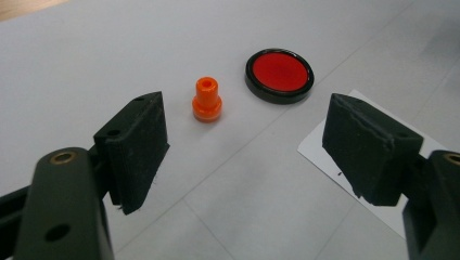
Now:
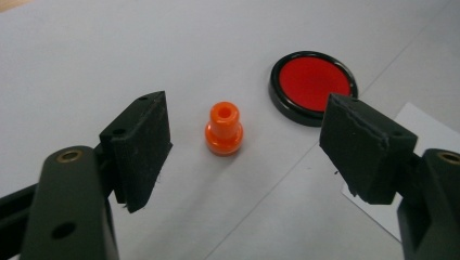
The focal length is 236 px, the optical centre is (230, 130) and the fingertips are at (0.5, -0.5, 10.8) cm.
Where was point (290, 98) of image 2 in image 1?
[261, 82]
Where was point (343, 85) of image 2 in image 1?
[302, 73]
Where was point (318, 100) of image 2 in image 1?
[282, 84]
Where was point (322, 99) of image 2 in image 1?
[286, 82]
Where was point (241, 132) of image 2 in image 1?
[220, 104]
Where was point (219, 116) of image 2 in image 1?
[203, 86]
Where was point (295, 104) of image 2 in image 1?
[264, 86]
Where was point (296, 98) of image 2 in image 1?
[266, 82]
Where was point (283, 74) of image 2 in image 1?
[256, 65]
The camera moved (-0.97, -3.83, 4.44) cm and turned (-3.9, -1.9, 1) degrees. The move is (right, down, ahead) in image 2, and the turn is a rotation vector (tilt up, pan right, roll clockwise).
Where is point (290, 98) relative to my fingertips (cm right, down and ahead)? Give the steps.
Match in image 1: (261, 82)
Lens distortion: small
Without the rotation = (261, 82) rotated by (3.9, 1.9, -1) degrees = (269, 64)
Shift in y = 64 − 98 = -34 px
Pixels from centre = 64 − 130 = -66 px
Depth = (focal length × move down − pixels from centre × move ahead) / shift = (236 × (-3.83) − (-66) × 4.44) / (-34) = (-903.88 − (-293.04)) / (-34) = -610.84 / (-34) = 18.0 cm
Right of the camera = (x − centre x) × depth / focal length = (290 − 230) × 18.0 / 236 = 4.6 cm
Down from the camera = (y − centre y) × depth / focal length = (98 − 130) × 18.0 / 236 = -2.4 cm
Offset = (right, down, depth) − fingertips = (4.6, -2.4, 18.0) − (0.5, -0.5, 10.8) = (4.1, -1.9, 7.2) cm
Between the fingers? no
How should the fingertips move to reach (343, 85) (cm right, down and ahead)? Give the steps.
Match in image 1: (302, 73)
Lens distortion: small
Without the rotation = (302, 73) rotated by (3.9, 1.9, -1) degrees = (311, 54)
Shift in x = 311 − 343 = -32 px
Pixels from centre = 311 − 230 = 81 px
Depth = (focal length × move right − pixels from centre × move ahead) / shift = (236 × (-0.97) − 81 × 4.44) / (-32) = (-228.92 − 359.64) / (-32) = -588.56 / (-32) = 18.4 cm
Right of the camera = (x − centre x) × depth / focal length = (343 − 230) × 18.4 / 236 = 8.8 cm
Down from the camera = (y − centre y) × depth / focal length = (85 − 130) × 18.4 / 236 = -3.5 cm
Offset = (right, down, depth) − fingertips = (8.8, -3.5, 18.4) − (0.5, -0.5, 10.8) = (8.3, -3.0, 7.6) cm
Between the fingers? no
